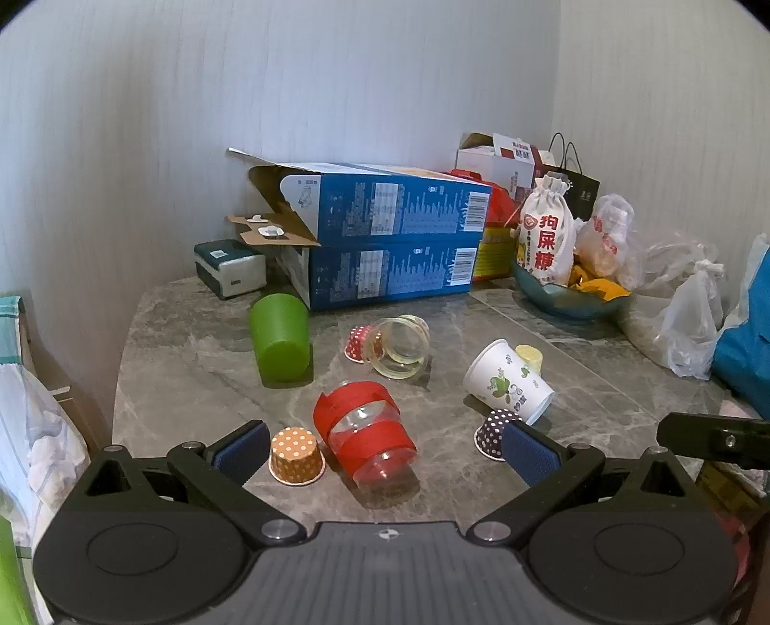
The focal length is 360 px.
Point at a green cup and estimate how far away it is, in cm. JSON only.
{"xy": [280, 336], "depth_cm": 36.5}
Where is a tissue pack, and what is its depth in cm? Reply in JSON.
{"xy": [231, 272], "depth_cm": 53.7}
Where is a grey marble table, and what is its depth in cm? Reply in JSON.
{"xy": [192, 366], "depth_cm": 39.4}
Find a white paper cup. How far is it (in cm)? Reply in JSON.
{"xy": [507, 382], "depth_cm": 33.9}
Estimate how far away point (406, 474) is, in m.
0.295
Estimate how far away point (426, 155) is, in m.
0.779
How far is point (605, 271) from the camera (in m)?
0.556
